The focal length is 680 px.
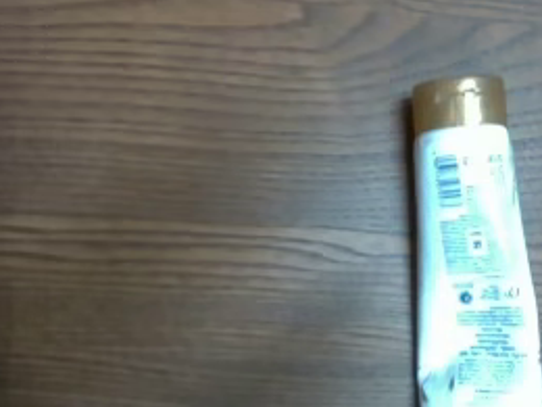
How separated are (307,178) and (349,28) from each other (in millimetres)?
86

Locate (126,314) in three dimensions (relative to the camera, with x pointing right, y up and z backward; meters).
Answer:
(-0.073, -0.058, -0.367)

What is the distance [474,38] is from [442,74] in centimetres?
2.7

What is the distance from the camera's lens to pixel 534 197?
36.0 centimetres

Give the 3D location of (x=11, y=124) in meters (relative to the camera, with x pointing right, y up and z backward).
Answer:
(-0.130, 0.040, -0.379)

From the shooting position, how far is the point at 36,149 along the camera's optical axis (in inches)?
14.83

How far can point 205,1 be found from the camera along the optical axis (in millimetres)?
379

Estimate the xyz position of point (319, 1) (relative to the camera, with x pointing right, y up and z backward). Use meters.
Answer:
(0.028, 0.110, -0.376)

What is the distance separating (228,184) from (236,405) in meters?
0.117

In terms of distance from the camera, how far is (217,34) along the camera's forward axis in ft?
1.236

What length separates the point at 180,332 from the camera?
1.197 feet

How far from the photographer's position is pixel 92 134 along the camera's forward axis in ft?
1.233

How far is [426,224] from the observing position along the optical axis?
1.087ft

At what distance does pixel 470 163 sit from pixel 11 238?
23.6 cm

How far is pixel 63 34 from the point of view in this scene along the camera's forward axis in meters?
0.381

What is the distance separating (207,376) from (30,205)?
12.6 centimetres

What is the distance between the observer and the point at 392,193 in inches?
14.35

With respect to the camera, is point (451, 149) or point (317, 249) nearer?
point (451, 149)

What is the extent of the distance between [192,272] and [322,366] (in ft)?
0.276

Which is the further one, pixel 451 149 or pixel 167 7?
pixel 167 7
